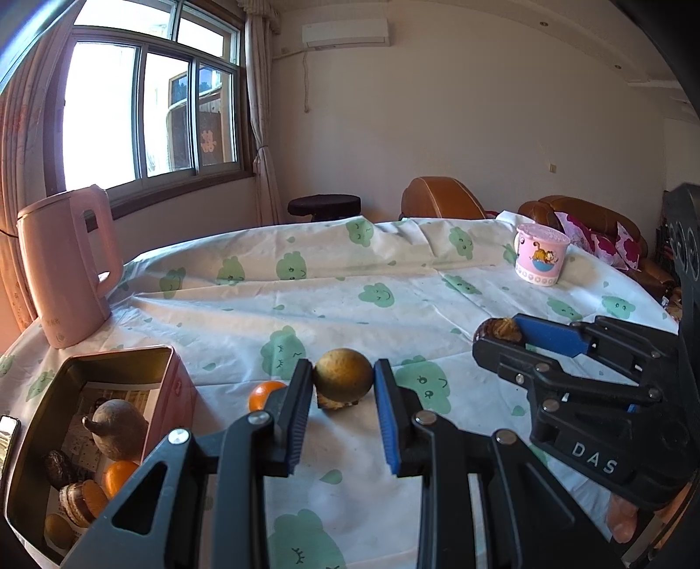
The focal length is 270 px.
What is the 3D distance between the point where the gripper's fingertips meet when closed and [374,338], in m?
0.131

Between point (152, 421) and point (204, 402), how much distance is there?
0.073 meters

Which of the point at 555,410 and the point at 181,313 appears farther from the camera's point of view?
the point at 181,313

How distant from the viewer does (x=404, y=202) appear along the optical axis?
194.1cm

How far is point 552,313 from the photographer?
0.282 meters

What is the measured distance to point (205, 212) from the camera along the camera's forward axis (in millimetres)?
1536

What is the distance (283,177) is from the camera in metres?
2.329

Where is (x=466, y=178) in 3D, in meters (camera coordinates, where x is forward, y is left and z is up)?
(2.123, -1.160, 1.132)

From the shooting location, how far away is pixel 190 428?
16.4 cm

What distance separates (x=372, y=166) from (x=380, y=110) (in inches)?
21.89

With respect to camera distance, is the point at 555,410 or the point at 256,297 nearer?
the point at 555,410

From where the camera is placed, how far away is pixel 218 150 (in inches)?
67.88

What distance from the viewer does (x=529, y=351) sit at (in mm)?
107

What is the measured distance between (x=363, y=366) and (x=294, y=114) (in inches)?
103.92

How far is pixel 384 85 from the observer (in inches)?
71.32

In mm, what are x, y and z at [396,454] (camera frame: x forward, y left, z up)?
(69, -16, -46)

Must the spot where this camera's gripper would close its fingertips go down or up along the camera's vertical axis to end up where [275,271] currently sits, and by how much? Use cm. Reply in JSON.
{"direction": "up", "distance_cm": 7.6}

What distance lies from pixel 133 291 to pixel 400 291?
413 mm

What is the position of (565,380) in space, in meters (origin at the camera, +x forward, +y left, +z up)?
(0.078, -0.092, -0.033)

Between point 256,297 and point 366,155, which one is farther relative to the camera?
point 366,155

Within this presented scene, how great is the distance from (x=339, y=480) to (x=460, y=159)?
2.607m

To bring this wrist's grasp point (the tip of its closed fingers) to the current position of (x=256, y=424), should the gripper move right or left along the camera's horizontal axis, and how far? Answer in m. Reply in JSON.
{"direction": "left", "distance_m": 0.026}

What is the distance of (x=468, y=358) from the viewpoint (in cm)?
22.6

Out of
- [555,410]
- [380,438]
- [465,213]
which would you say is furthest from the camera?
[465,213]

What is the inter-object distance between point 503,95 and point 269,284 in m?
2.822

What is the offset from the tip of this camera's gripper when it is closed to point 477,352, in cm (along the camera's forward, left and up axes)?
(0.5, -7.7, 0.5)

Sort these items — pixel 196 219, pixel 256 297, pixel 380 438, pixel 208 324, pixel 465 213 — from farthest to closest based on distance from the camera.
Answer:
1. pixel 196 219
2. pixel 465 213
3. pixel 256 297
4. pixel 208 324
5. pixel 380 438
